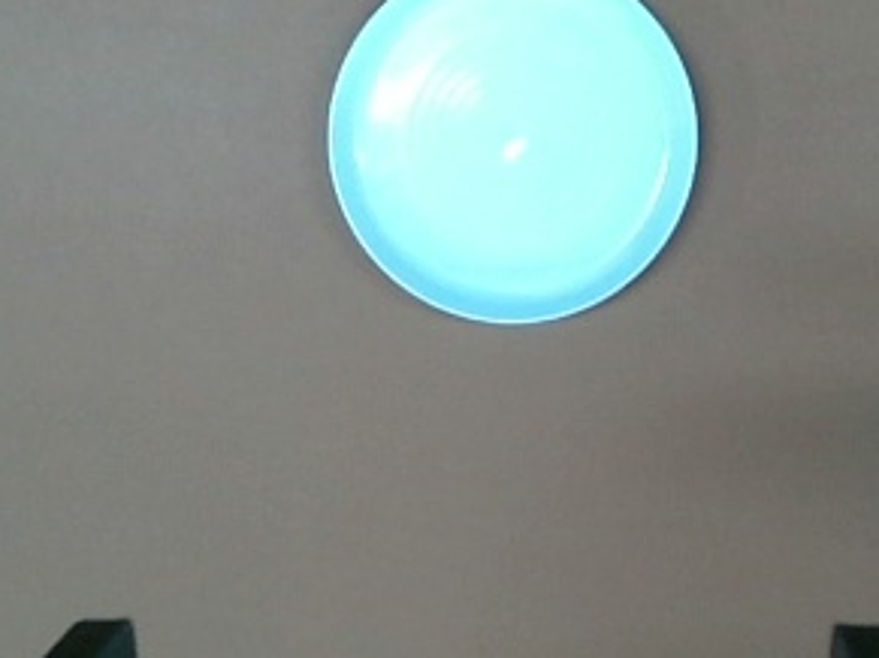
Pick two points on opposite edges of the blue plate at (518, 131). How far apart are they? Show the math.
Real size: about 18.5 cm
Opposite edges: (330, 137), (696, 137)
Size in pixels = 696 - 330 = 366 px
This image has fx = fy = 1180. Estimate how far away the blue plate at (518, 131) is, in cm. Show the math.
Depth = focal length * real size / size in pixels = 1180 * 18.5 / 366 = 59.6 cm
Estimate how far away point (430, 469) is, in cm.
62.0
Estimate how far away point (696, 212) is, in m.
0.60
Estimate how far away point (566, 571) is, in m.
0.62
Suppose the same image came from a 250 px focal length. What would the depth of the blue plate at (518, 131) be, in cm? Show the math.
Depth = focal length * real size / size in pixels = 250 * 18.5 / 366 = 12.6 cm
